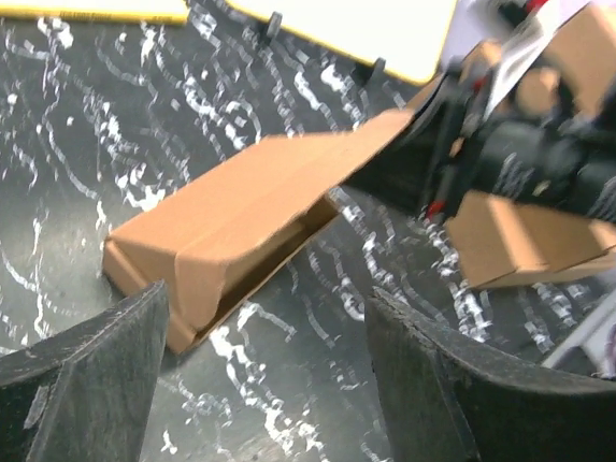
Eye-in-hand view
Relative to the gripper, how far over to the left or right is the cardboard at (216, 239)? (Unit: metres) left by 0.028 m
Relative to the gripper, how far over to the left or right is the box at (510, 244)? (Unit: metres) right by 0.252 m
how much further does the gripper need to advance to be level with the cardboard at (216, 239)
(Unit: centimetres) around 6.8 cm
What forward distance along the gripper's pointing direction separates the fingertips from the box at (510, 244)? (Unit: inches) around 7.9 in
